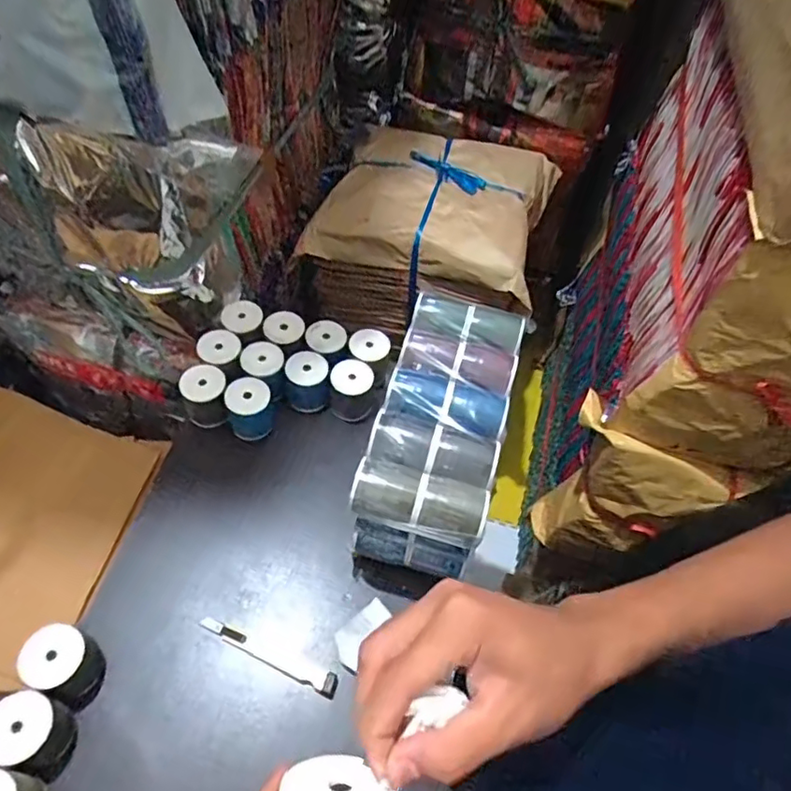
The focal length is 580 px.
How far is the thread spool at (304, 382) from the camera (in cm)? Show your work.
Edge pixels: (306, 350), (306, 413)
Real size parallel to the image plane ~ 8.4 cm
Apparent size = 413 - 350 = 63 px
Depth = focal length * real size / apparent size = 580 * 8.4 / 63 = 77.3 cm
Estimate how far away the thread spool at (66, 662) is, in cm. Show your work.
Edge pixels: (23, 643), (102, 683)
Real size parallel to the image plane ~ 8.6 cm
Apparent size = sqrt((102 - 23)**2 + (683 - 643)**2) = 89 px
Depth = focal length * real size / apparent size = 580 * 8.6 / 89 = 56.0 cm
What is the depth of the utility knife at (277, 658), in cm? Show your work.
Edge pixels: (206, 617), (336, 689)
Real size parallel to the image plane ~ 15.7 cm
Apparent size = sqrt((336 - 206)**2 + (689 - 617)**2) = 149 px
Depth = focal length * real size / apparent size = 580 * 15.7 / 149 = 61.1 cm
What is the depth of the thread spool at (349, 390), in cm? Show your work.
Edge pixels: (352, 358), (352, 423)
Real size parallel to the image plane ~ 8.5 cm
Apparent size = 423 - 358 = 65 px
Depth = focal length * real size / apparent size = 580 * 8.5 / 65 = 75.8 cm
